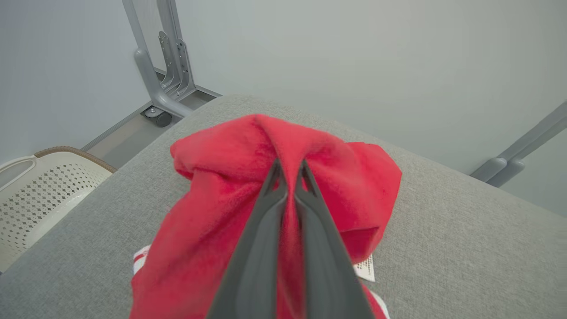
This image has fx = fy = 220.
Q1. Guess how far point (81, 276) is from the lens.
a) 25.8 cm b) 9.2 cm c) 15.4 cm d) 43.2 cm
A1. c)

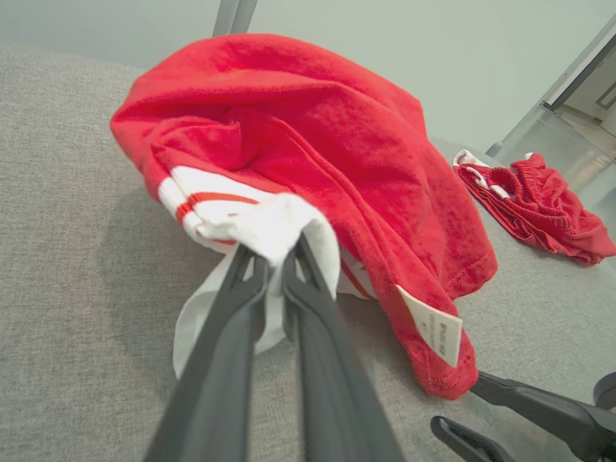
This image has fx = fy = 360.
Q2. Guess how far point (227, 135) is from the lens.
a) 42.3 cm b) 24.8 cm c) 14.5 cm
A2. c)

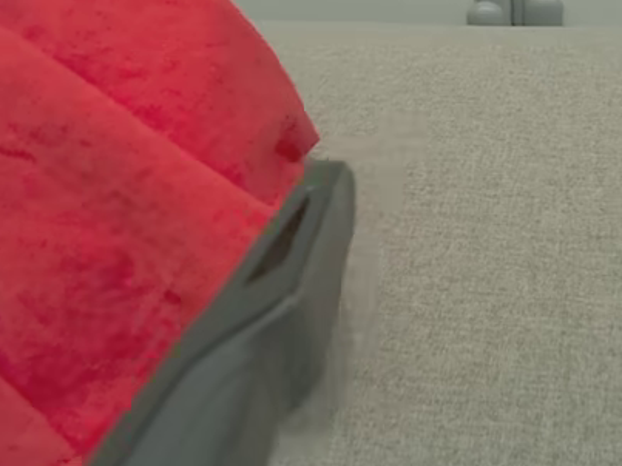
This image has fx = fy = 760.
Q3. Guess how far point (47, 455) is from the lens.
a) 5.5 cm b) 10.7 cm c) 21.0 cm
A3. c)

